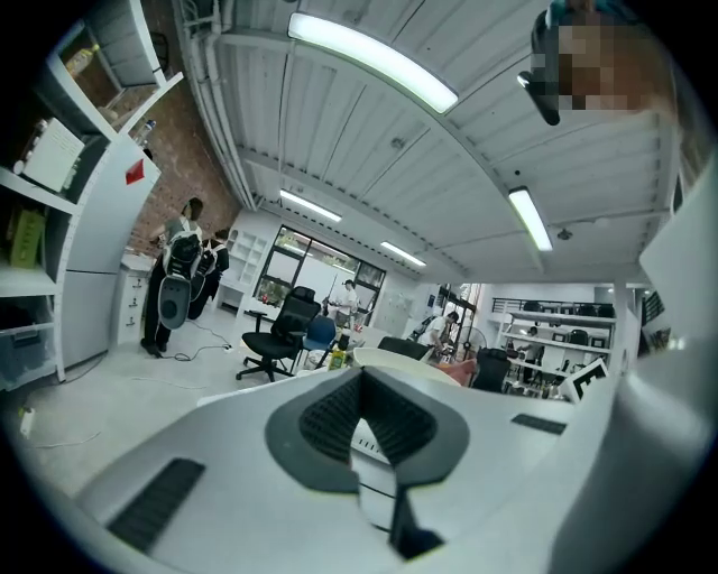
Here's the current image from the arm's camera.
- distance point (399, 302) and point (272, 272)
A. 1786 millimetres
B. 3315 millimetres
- B
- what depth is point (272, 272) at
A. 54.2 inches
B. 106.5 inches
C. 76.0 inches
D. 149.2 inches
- D
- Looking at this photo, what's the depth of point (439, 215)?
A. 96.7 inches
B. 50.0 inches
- A
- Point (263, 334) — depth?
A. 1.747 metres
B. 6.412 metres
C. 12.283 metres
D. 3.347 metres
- A
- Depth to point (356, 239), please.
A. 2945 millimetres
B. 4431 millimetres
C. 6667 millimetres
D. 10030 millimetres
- B
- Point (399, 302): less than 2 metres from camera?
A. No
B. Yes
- A
